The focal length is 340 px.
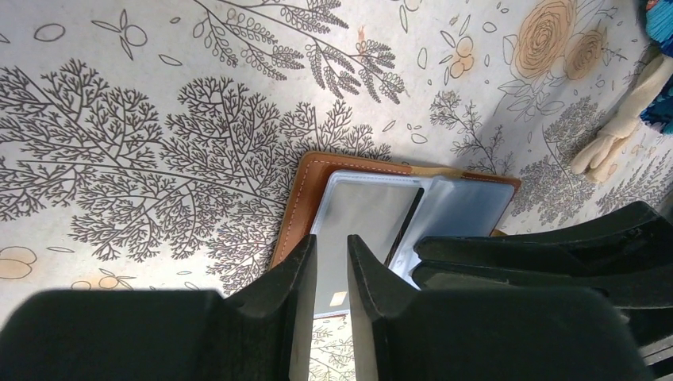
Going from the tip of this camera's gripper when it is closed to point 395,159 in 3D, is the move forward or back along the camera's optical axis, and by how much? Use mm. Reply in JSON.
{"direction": "forward", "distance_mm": 21}

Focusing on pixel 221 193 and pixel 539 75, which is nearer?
pixel 221 193

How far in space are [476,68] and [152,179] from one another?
5.86 inches

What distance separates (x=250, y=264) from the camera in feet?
0.54

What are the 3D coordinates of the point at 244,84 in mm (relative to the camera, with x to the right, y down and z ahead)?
(-33, -38, 119)

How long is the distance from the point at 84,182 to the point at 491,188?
0.20m

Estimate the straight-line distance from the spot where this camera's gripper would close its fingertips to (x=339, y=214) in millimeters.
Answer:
18

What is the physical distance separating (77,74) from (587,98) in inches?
10.29

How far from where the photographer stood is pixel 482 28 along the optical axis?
5.91 inches

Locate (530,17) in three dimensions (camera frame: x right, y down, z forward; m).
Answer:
(0.090, -0.083, 0.159)

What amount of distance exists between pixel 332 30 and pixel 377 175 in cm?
6.7

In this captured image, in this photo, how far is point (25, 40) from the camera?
9.0 centimetres

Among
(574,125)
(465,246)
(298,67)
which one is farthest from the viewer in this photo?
(574,125)

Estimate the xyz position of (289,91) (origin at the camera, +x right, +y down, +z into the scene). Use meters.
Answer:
(-0.018, -0.038, 0.128)

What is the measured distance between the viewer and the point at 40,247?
11.9 centimetres

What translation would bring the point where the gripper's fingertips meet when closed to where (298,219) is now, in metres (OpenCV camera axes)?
(-0.016, -0.007, 0.008)

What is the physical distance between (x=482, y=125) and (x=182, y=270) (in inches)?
6.54

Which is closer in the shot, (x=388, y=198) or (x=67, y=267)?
(x=67, y=267)

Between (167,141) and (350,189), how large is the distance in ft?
0.26

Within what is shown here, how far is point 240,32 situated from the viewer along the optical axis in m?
0.11

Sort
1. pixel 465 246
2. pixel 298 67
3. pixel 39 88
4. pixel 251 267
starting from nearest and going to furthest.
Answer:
pixel 39 88 → pixel 298 67 → pixel 251 267 → pixel 465 246

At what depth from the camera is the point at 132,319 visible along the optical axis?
0.03 meters

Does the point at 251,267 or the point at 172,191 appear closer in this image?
the point at 172,191

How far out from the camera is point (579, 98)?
20.9 centimetres

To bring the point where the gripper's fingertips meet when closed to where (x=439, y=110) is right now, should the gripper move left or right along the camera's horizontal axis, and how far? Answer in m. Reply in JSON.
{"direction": "right", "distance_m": 0.051}

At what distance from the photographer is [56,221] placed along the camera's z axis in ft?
0.38

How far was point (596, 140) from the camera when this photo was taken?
0.23m
